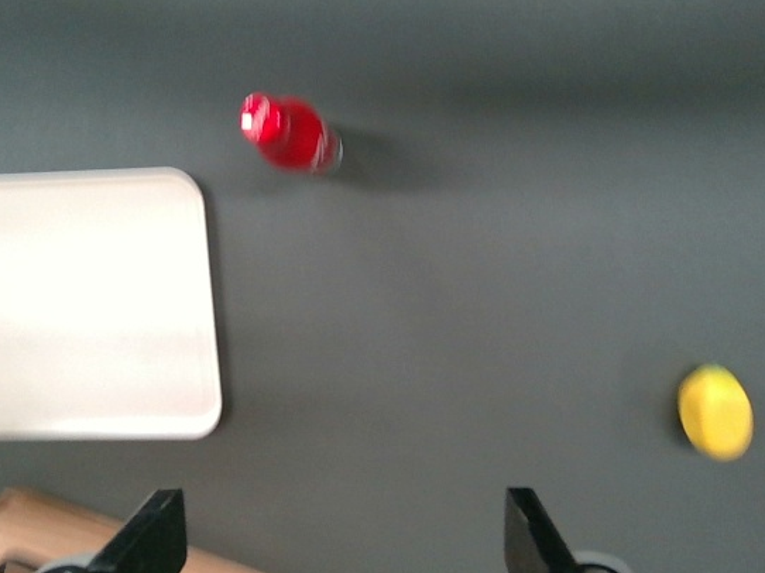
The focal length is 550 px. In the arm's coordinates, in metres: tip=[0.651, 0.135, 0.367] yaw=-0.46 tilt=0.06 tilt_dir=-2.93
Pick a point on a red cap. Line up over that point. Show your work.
Red cap: at (261, 120)
Where the gripper would land: (382, 303)
Gap right in the image: about -0.066 m
Gap up in the image: about 0.140 m
Image right, in the arm's axes = (cos(yaw), sin(yaw)) = (cos(-0.46), sin(-0.46)) = (0.896, -0.444)
Image up, in the arm's axes = (-sin(yaw), cos(yaw)) = (0.444, 0.896)
Move = gap right * image right + gap up * image up = -0.066 * (0.896, -0.444) + 0.140 * (0.444, 0.896) = (0.003, 0.155) m
Target = tip + move = (0.651, 0.135) + (0.003, 0.155) = (0.654, 0.290) m
Length of the move = sqrt(0.003^2 + 0.155^2) = 0.155 m
Lined up before the move (within 0.02 m)? 0.155 >= 0.02, so no
